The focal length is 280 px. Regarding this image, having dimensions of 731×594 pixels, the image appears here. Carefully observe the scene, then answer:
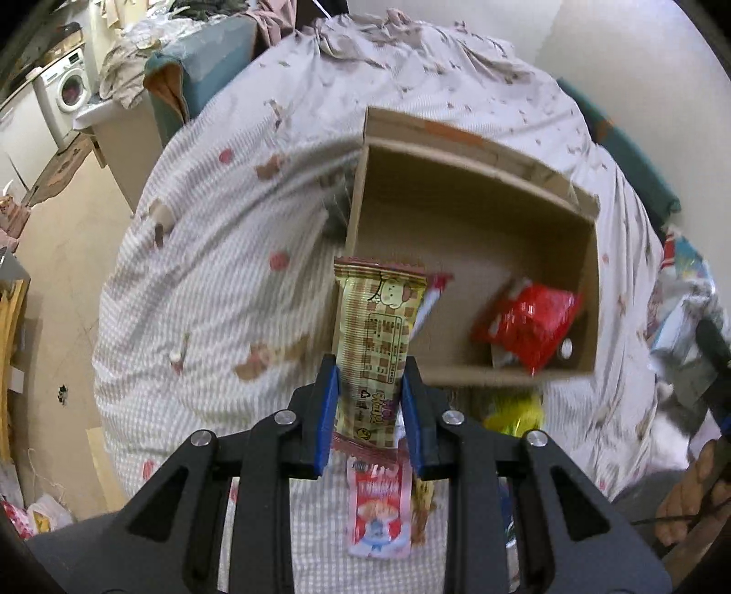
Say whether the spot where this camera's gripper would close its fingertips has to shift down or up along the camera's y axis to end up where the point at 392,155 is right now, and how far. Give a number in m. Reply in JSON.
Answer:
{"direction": "up", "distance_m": 0.153}

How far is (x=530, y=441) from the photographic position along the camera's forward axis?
0.200ft

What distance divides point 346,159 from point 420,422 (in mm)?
401

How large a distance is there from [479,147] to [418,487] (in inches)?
17.61

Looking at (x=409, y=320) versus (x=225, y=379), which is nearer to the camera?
(x=409, y=320)

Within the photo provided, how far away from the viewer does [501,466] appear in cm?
6.2

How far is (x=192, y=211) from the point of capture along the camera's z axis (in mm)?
290

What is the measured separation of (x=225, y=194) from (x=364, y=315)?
11.54 inches

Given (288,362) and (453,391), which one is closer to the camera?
(288,362)

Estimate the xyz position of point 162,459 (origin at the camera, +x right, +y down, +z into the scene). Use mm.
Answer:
(-186, 151, 170)

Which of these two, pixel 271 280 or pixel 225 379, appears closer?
pixel 225 379

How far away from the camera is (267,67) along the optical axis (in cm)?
42.8

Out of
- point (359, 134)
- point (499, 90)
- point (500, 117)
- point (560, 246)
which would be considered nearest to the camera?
point (560, 246)

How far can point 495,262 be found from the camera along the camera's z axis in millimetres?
329

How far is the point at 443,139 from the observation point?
0.36 metres

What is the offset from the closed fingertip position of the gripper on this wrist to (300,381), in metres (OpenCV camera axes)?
(-0.061, 0.046, 0.115)

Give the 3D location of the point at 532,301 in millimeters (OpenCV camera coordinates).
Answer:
(177, 9, 266)

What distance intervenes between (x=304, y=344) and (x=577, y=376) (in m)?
0.29

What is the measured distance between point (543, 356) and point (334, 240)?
10.54 inches

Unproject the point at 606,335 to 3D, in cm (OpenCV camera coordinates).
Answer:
(39.7, 7.1, 34.0)

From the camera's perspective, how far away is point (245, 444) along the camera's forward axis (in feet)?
0.23

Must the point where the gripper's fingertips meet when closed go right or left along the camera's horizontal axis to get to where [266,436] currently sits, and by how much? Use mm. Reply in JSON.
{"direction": "left", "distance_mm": 28}

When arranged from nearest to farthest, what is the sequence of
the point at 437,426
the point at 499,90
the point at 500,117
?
the point at 437,426 → the point at 500,117 → the point at 499,90

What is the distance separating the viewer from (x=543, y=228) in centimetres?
29.8

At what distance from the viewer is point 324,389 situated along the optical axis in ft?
0.30

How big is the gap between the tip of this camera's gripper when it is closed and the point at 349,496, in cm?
17.2

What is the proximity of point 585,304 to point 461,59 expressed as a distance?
1086 mm
